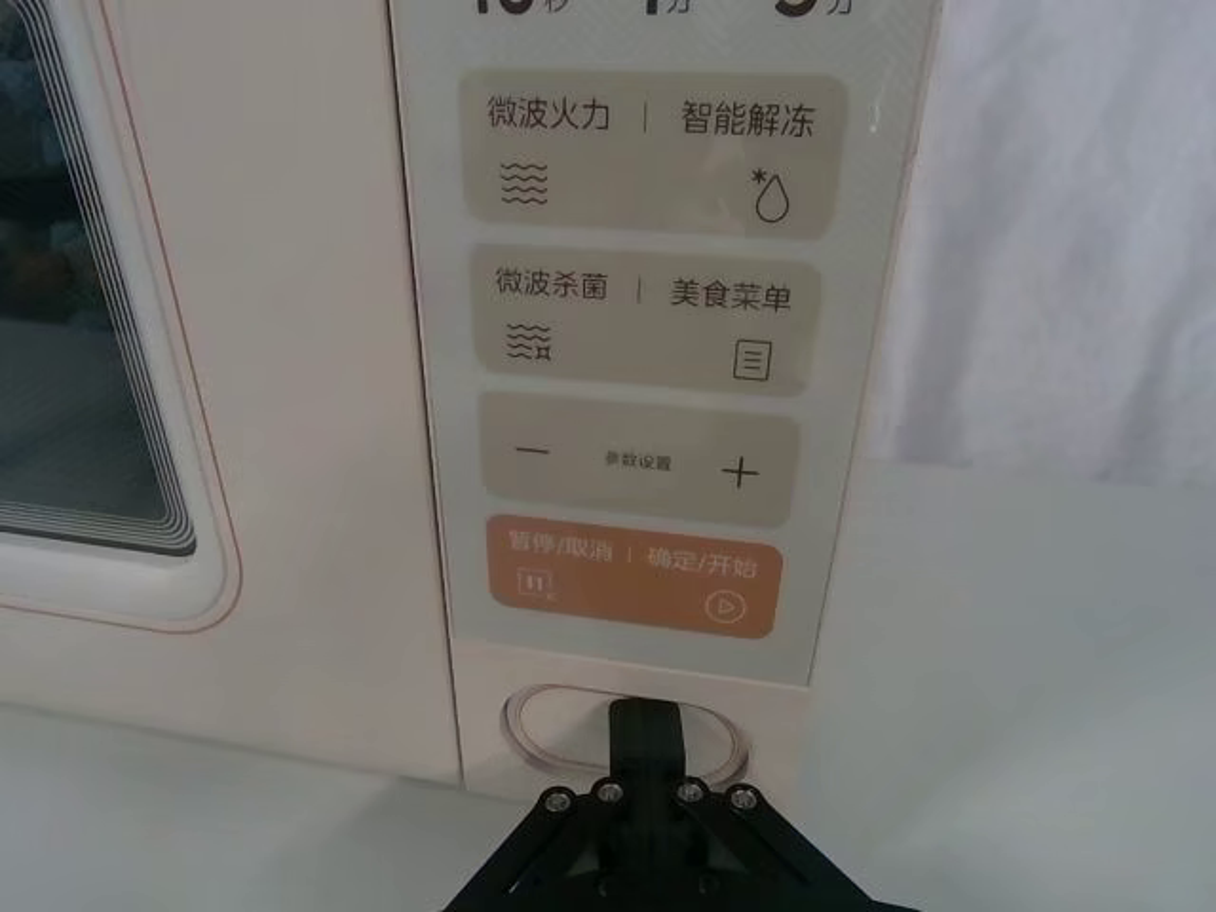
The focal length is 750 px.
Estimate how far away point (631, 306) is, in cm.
12.5
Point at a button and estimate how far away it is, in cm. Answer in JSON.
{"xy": [648, 460], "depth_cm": 13.7}
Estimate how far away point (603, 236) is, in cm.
12.0
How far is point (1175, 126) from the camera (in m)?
0.366
